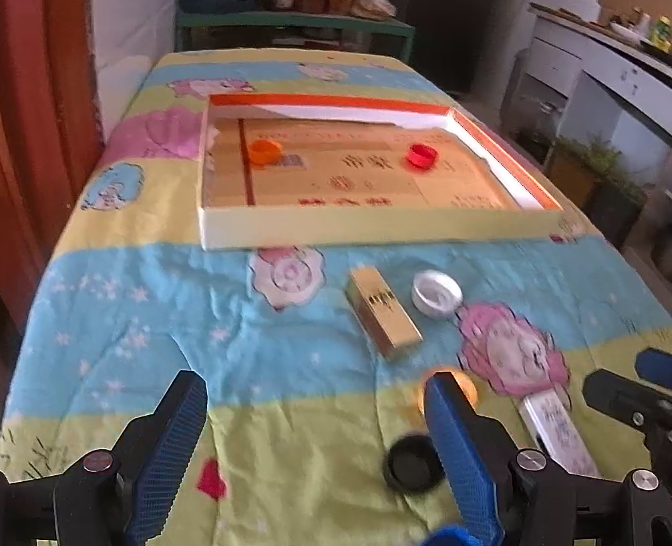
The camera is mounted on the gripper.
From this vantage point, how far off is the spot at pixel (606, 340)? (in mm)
roughly 259 millimetres
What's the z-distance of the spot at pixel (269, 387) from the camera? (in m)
roughly 0.200 metres
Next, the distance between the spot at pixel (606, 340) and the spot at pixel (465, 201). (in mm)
roughly 176 millimetres
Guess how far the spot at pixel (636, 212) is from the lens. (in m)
roughly 1.128 metres
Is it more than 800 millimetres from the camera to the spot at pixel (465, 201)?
no
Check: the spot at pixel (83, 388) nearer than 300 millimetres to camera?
yes
